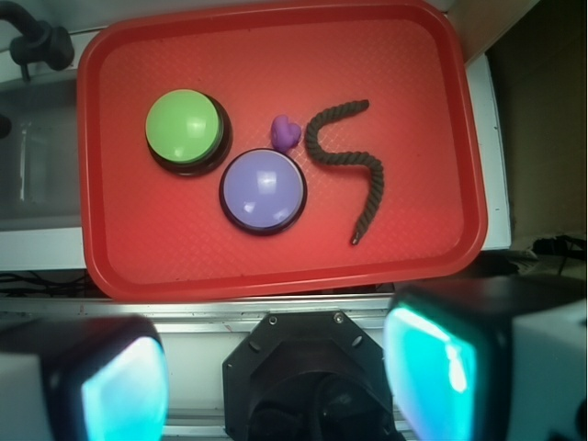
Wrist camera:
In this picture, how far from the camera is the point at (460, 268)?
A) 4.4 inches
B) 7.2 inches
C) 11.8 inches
C
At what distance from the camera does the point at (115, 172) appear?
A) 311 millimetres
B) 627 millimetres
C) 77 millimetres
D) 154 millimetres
A
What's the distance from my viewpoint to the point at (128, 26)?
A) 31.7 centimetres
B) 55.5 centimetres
A
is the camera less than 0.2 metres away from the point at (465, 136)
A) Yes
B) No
B
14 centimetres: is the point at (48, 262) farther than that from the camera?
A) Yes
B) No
A
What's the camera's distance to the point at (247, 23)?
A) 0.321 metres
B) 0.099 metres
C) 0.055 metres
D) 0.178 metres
A
